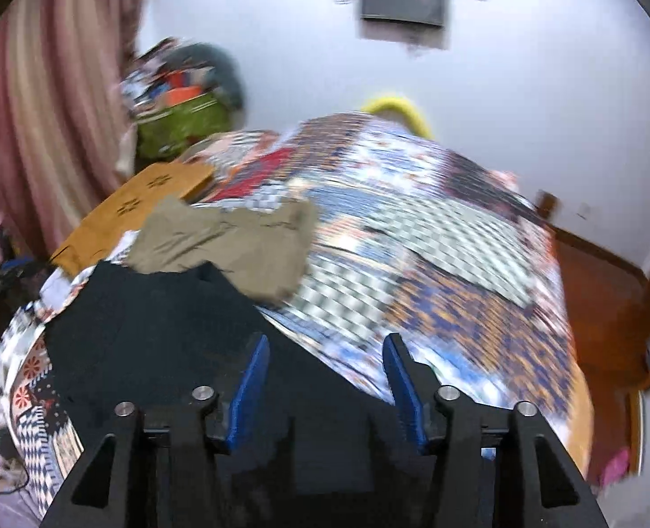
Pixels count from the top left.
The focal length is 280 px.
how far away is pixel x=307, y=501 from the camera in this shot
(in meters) 0.145
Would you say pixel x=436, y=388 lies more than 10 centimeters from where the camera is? Nope
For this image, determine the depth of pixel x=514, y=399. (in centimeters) 22.2
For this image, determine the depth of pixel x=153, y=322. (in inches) 10.5
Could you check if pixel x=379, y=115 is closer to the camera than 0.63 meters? Nope
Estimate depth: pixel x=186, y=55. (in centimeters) 112.9
